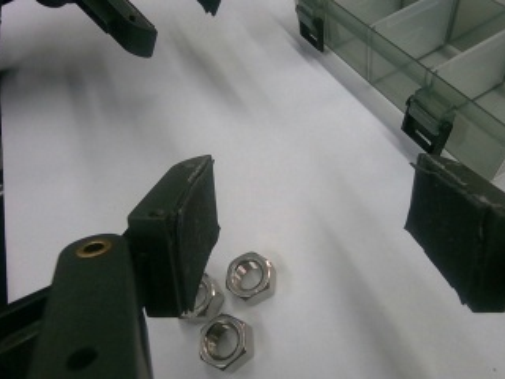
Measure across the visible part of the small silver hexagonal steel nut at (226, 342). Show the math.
Actual span ~ 2.2 cm
Edges: (201, 341), (253, 345)
Apparent span = sqrt((253 - 201)**2 + (345 - 341)**2) = 52 px
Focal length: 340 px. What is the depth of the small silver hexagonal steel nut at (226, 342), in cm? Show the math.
Distance from the camera = focal length * actual span / apparent span = 340 * 2.2 / 52 = 14.4 cm
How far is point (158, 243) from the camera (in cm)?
7.2
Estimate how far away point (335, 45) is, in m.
0.232
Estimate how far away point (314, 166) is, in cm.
19.7
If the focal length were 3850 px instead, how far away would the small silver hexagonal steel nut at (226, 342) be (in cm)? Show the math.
Distance from the camera = focal length * actual span / apparent span = 3850 * 2.2 / 52 = 162.9 cm
